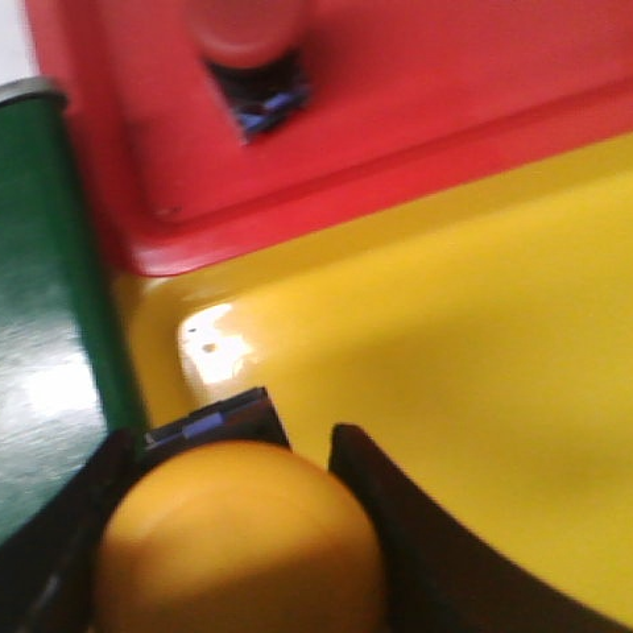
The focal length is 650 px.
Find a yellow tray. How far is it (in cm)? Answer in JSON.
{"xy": [471, 322], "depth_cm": 25.2}
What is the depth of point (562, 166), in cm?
23.7
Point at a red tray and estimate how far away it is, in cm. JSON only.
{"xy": [439, 95], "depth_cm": 25.6}
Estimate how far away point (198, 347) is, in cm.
25.8
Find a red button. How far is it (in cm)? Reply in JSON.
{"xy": [240, 33], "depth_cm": 18.8}
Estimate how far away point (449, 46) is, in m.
0.26
